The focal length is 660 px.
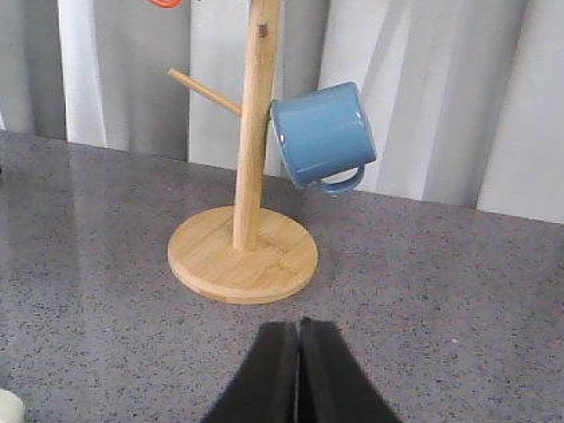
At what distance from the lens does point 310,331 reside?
10.8 centimetres

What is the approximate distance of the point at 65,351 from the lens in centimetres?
47.8

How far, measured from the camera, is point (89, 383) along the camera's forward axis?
1.495 ft

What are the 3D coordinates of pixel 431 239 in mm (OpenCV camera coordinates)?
(146, 27, 642)

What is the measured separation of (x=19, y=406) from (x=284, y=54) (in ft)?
1.447

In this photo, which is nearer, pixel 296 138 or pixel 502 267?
pixel 296 138

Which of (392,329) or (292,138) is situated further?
(392,329)

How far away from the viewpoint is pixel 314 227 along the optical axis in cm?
64.2

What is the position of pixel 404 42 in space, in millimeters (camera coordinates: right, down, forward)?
(113, -155, 605)

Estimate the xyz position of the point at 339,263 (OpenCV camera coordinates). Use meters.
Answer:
(0.052, 0.047, 0.595)

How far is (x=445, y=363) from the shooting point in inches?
19.81

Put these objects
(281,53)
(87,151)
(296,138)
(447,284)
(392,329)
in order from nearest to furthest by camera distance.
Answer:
(296,138) → (392,329) → (447,284) → (281,53) → (87,151)

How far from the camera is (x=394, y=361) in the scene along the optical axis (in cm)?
50.0

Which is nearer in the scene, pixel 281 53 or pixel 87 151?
pixel 281 53

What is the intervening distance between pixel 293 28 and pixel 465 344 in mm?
345

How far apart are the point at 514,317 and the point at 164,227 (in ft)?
1.051

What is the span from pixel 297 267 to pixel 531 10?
308mm

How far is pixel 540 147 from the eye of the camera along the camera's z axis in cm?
64.7

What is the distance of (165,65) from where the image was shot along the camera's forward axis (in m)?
0.709

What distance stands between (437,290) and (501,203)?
16.9cm

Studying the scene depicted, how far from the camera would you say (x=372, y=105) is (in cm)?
65.1

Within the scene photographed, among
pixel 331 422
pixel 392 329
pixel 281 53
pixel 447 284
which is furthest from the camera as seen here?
pixel 281 53

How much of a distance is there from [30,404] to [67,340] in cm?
6.0
